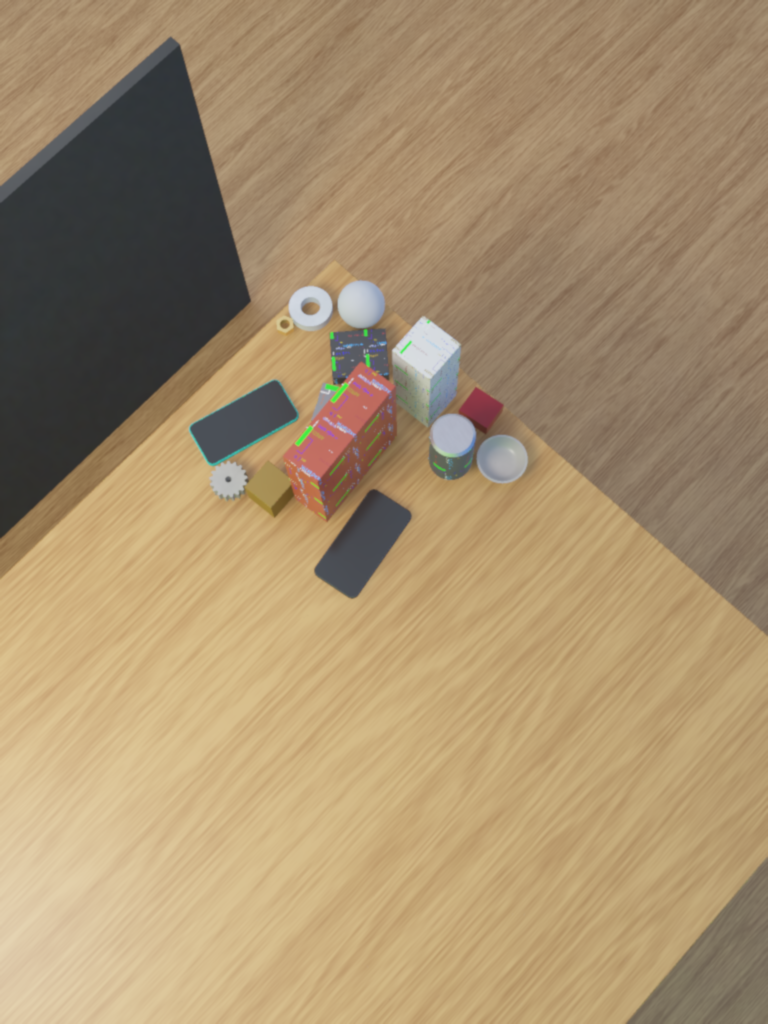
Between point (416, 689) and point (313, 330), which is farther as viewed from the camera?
point (313, 330)

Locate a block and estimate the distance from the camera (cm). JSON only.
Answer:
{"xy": [270, 489], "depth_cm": 190.2}

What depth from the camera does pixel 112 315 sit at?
2.303 meters

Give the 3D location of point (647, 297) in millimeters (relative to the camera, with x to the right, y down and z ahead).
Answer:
(556, -453, 2719)

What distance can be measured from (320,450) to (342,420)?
5.2 cm

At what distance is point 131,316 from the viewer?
7.749ft

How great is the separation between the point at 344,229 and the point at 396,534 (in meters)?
1.065

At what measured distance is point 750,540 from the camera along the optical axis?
8.445 ft

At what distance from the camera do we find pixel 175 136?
6.715ft

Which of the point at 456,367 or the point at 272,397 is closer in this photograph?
the point at 456,367

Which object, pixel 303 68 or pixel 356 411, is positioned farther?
pixel 303 68

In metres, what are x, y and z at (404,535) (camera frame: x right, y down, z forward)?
(0.031, 0.035, 1.939)

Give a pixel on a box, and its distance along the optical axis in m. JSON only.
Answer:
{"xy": [357, 351], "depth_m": 1.991}

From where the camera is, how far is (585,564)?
1.922 metres

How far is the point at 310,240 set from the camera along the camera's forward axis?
2769mm

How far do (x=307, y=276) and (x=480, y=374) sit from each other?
1.405 ft

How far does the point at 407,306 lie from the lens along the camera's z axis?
272.4 centimetres

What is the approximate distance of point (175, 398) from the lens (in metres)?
2.678

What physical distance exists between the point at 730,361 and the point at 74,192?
4.614ft
